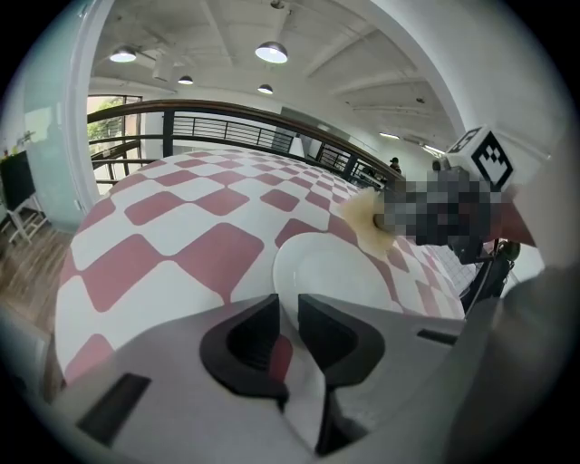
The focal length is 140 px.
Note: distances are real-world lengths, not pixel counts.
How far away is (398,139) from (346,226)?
7760mm

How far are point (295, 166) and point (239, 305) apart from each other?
63.3 centimetres

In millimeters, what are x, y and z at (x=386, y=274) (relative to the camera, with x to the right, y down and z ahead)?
(163, 76, 194)

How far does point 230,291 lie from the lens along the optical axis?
4.33 inches

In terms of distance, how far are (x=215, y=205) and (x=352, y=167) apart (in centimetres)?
112.7

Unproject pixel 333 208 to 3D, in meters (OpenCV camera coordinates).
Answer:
(0.111, -0.049, 0.330)

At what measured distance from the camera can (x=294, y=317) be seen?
0.118m

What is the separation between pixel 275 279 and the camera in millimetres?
130

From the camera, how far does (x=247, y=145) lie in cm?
78.2

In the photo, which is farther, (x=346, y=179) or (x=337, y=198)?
(x=346, y=179)

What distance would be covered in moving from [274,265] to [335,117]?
23.338 feet

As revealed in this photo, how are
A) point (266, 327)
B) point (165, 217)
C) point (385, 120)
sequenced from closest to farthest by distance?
point (266, 327), point (165, 217), point (385, 120)

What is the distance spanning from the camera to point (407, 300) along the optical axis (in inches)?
6.22

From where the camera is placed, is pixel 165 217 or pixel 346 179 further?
pixel 346 179

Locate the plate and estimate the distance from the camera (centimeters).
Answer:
(331, 269), 16.1 centimeters

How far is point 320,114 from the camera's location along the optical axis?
4.781m

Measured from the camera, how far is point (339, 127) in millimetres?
5151

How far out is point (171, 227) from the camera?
0.139 m
